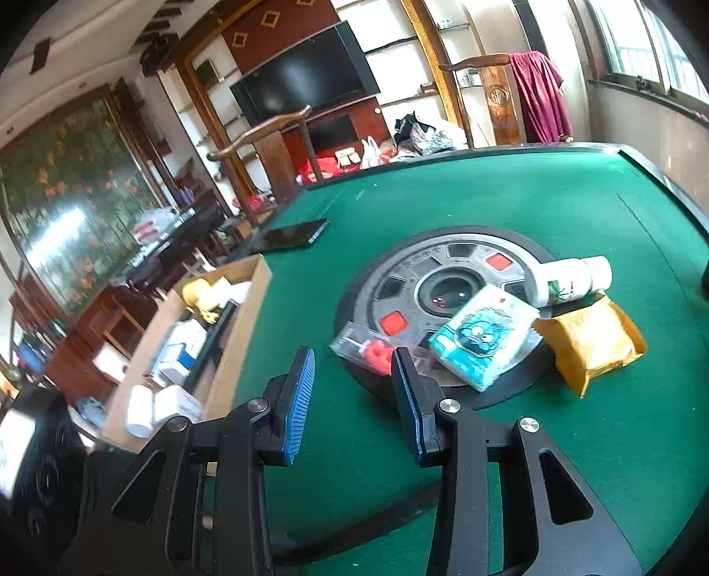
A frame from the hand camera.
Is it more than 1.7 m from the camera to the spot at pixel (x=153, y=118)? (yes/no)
yes
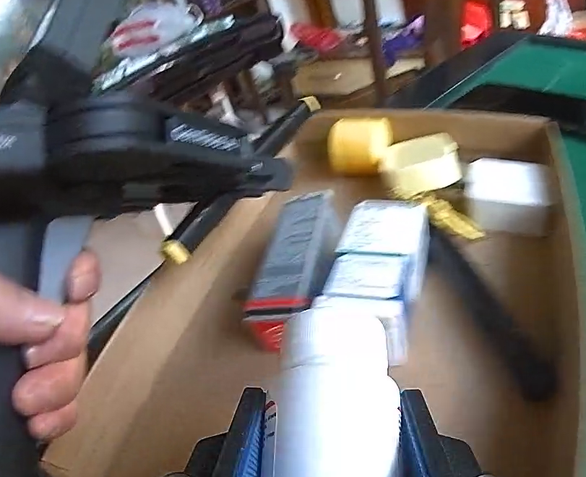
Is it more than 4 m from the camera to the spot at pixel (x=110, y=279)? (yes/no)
no
